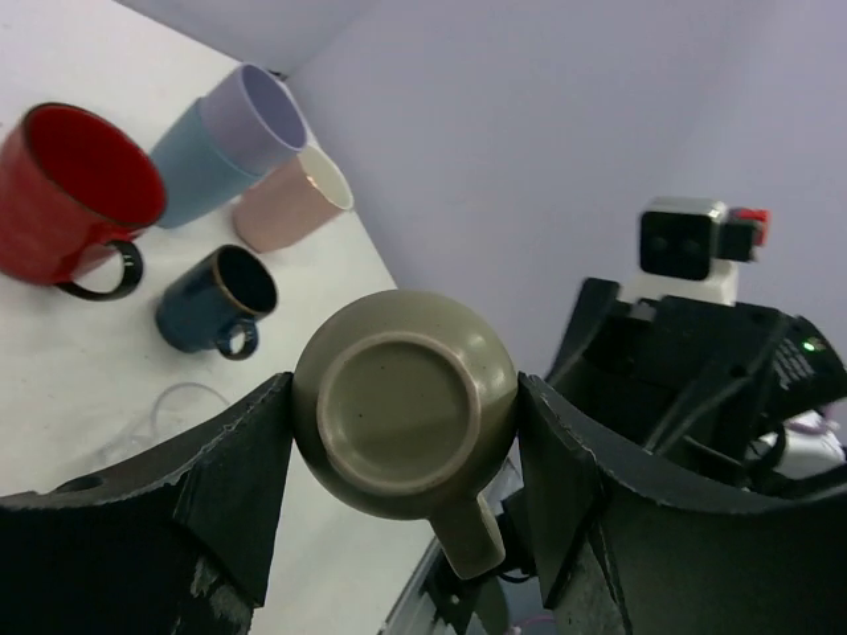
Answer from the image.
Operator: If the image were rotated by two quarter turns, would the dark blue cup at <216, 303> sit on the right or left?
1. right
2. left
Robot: 1. right
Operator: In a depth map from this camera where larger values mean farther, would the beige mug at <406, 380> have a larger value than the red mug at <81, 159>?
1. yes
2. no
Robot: 2. no
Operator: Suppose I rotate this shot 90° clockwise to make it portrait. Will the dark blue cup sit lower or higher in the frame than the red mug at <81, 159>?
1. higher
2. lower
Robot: 2. lower
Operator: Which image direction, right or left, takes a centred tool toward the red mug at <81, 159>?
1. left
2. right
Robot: 1. left
